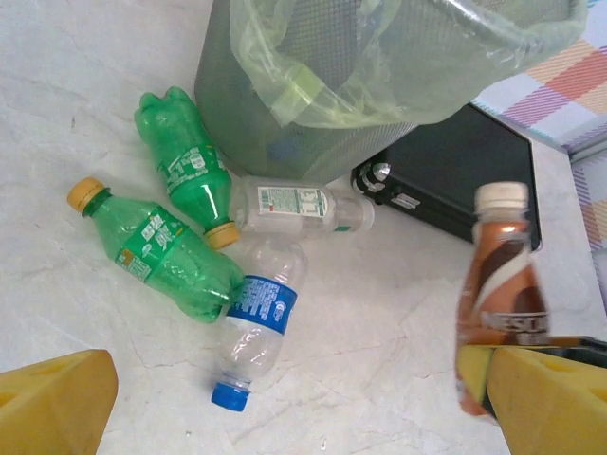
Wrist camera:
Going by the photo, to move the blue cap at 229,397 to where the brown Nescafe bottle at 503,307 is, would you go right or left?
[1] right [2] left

[1] right

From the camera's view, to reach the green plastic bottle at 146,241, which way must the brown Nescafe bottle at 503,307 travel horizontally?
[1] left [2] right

[1] left

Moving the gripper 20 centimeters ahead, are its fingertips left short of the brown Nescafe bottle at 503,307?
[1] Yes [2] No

[2] No

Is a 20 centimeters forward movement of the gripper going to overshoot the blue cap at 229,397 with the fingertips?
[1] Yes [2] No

[1] Yes

